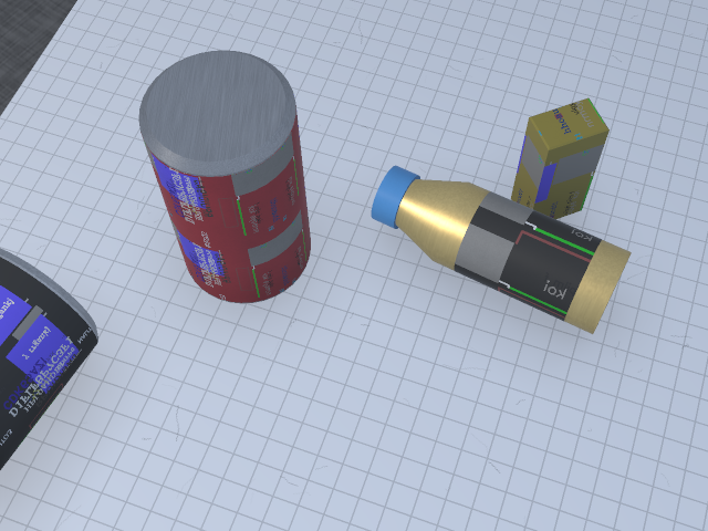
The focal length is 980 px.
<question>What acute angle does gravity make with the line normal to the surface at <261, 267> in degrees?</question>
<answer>90 deg</answer>
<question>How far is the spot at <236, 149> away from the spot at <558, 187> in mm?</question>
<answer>177 millimeters</answer>
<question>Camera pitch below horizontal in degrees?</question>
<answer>61 deg</answer>
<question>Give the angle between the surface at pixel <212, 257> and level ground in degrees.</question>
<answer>90 deg</answer>
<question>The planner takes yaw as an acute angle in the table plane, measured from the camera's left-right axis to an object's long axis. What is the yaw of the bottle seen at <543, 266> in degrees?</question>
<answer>29 deg</answer>
